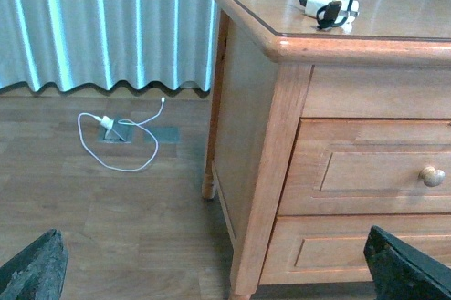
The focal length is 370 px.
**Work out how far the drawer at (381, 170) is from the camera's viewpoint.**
About 46.7 cm.

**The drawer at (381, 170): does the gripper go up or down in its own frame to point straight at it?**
Down.

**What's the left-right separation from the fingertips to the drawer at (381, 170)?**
25.8 cm right.

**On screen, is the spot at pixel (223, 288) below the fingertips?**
Yes.

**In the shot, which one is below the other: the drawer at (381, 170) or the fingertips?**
The fingertips.

